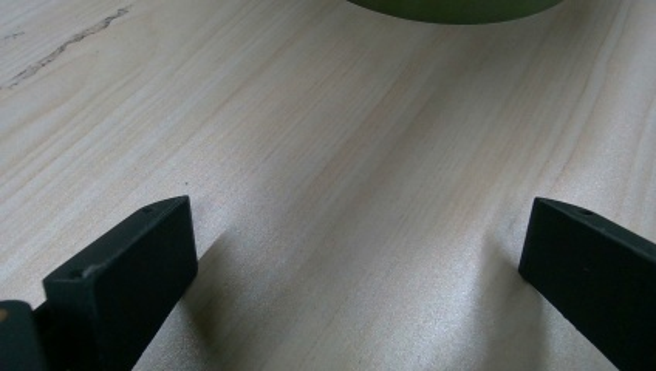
The point at (485, 336) from the point at (582, 74), distance? [inches]
4.4
If you stretched a string from the point at (317, 85) straight to the point at (75, 105), how long would it be? [inches]
3.6
is the camera less than 9 inches away from the point at (223, 203)
(Y/N)
Y
